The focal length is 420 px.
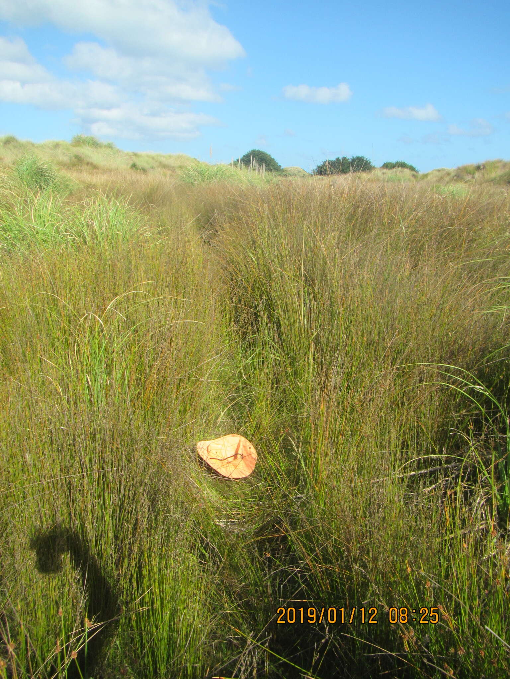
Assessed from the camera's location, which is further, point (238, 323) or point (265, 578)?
point (238, 323)

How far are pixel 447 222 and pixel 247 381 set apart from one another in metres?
2.80

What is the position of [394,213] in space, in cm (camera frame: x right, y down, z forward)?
(139, -126, 420)

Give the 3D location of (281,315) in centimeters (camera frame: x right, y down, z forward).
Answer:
(17, -16, 273)

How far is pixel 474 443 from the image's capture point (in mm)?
1760

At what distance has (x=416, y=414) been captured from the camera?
1959 millimetres

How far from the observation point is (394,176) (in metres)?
10.5

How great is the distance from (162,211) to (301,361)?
14.0 ft

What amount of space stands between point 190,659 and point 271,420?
1235mm

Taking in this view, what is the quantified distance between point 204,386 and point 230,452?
48 cm

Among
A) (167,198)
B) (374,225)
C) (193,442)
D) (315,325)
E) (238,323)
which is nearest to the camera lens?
(193,442)

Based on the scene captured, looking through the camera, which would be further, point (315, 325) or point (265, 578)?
point (315, 325)

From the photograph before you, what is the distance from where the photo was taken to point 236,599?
57.2 inches

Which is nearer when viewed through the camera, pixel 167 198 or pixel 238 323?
pixel 238 323

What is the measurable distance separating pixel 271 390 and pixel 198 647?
144cm

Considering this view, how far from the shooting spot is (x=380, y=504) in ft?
4.51

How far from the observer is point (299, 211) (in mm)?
4016

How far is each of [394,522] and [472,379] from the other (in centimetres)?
108

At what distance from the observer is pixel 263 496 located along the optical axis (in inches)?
77.1

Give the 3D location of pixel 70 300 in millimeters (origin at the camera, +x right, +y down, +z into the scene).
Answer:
(-1107, -235, 2539)

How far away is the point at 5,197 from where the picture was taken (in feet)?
16.3

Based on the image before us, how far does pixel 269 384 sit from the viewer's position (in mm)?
2451

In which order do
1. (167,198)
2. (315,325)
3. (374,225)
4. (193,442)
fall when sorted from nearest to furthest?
1. (193,442)
2. (315,325)
3. (374,225)
4. (167,198)
